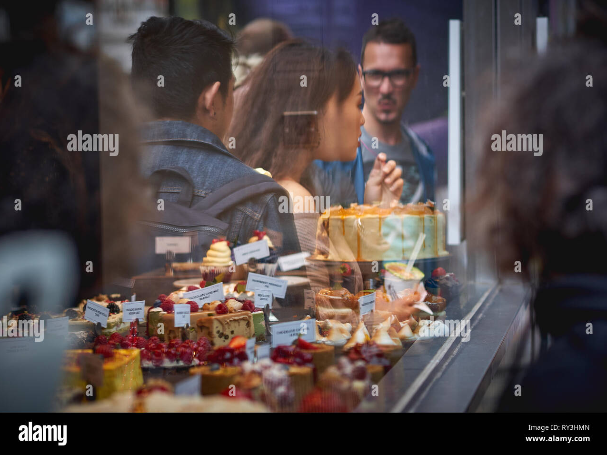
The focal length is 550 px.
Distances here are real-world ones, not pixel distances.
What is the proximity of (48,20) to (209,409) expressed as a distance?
11.1 ft

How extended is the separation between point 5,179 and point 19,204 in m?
0.19

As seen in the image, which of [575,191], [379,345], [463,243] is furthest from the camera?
[463,243]

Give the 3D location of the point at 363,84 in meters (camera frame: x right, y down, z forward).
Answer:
(0.45, -1.05, 4.04)

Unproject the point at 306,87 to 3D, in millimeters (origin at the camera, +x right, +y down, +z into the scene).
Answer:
(19, -948, 3703)

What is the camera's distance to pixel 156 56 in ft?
11.8

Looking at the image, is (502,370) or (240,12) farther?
(240,12)

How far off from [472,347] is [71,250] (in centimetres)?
292

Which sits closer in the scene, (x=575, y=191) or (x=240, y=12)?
(x=575, y=191)

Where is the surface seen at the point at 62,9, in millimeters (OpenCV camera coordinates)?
(-1713, -1549, 3887)

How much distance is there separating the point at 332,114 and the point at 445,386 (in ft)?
7.56

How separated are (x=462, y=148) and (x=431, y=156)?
17.7 inches

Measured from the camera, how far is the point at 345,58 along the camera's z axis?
386 centimetres

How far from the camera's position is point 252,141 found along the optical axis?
3.65 meters

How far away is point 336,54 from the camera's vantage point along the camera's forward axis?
379cm

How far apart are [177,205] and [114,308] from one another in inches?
32.2

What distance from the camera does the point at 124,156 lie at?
12.4 feet

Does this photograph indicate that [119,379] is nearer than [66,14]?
Yes

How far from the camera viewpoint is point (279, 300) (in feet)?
10.5

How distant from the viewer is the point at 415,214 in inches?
143

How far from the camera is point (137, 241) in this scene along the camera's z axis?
3720mm

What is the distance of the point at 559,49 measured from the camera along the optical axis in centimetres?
105
